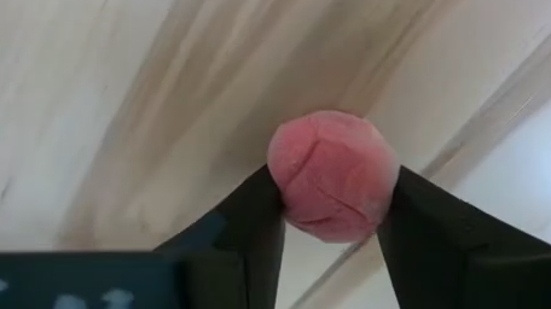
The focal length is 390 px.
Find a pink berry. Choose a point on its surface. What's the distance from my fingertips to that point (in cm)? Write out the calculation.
Where the fingertips would meet: at (326, 174), depth: about 11.0 cm
Pink berry: at (331, 175), depth: about 8.4 cm
Ahead = object depth - fingertip depth = 8.4 - 11.0 = -2.6 cm
Right of the fingertips: about -0.1 cm
Down from the fingertips: about -0.4 cm
Straight-line distance = sqrt(ahead^2 + right^2 + down^2) = sqrt((-2.6)^2 + (-0.1)^2 + (-0.4)^2) = 2.6 cm
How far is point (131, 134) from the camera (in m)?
0.106
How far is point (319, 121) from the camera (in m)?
0.090
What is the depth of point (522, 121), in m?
0.105
